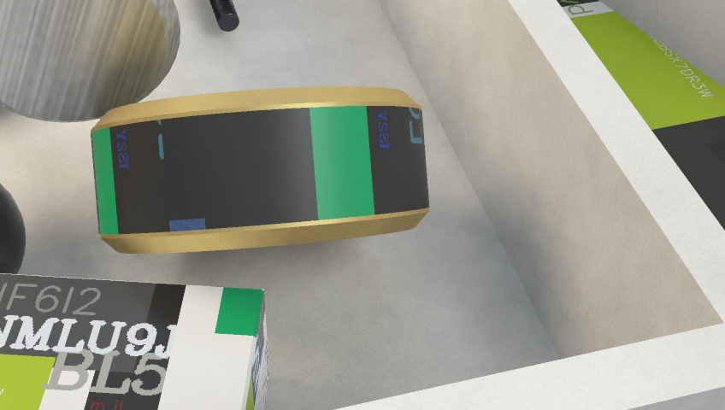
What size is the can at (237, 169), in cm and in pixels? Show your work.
True size ≈ 8.1 cm
Edges: (94, 180), (425, 155)
Apparent size = √((425 − 94)² + (180 − 155)²) = 332 px
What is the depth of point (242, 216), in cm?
21.1
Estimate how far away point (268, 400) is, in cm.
25.1
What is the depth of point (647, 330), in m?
0.212
